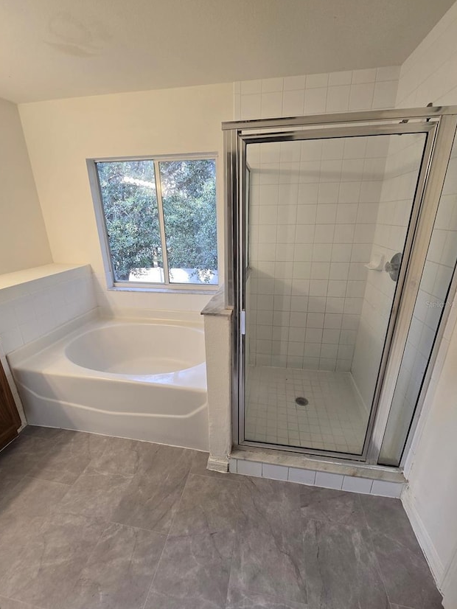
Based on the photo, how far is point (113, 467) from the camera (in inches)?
63.6

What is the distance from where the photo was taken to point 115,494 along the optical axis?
1455 millimetres

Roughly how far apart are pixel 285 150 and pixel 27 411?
279 centimetres

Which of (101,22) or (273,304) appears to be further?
(273,304)

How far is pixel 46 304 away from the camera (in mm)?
2155

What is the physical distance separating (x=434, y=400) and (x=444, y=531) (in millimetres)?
519

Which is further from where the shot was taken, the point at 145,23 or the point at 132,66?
the point at 132,66

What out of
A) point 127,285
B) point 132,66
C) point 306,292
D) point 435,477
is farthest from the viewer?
point 127,285

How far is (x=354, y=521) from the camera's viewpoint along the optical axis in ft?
4.33

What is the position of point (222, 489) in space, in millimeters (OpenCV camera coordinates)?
(-36, 1057, 1484)

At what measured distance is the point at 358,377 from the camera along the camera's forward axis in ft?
7.00

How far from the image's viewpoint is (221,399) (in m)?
1.48

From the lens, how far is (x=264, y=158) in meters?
2.00

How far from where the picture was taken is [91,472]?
158 centimetres

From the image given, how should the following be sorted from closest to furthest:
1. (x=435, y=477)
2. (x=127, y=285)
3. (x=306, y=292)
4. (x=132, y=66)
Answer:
1. (x=435, y=477)
2. (x=132, y=66)
3. (x=306, y=292)
4. (x=127, y=285)

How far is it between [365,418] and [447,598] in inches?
31.5

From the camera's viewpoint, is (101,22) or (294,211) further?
(294,211)

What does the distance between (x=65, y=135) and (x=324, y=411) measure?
318 cm

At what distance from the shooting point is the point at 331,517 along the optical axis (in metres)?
1.34

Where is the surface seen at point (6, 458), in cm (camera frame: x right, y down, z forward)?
(-144, 100, 167)

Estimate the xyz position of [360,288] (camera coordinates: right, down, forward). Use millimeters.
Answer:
(1109, -133, 2180)

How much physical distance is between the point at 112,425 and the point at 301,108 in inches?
105

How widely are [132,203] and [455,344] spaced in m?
2.62
